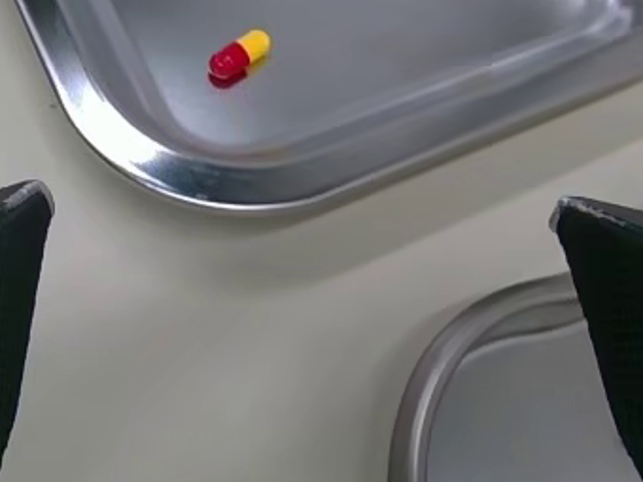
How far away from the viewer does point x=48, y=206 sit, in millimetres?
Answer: about 100 millimetres
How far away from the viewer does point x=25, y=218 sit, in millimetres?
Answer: about 90 millimetres
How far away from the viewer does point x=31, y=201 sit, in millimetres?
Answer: about 92 millimetres
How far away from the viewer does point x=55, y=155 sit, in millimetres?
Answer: about 184 millimetres
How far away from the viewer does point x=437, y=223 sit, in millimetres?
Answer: about 197 millimetres
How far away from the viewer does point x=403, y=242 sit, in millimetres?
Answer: about 193 millimetres
